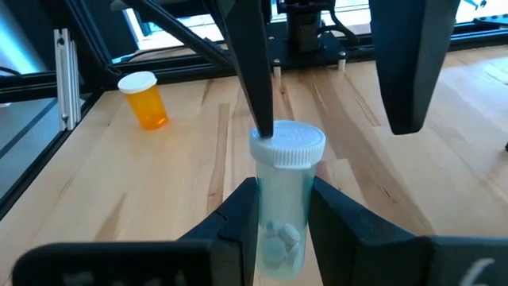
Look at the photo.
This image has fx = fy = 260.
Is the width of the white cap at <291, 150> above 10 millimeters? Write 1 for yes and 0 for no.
1
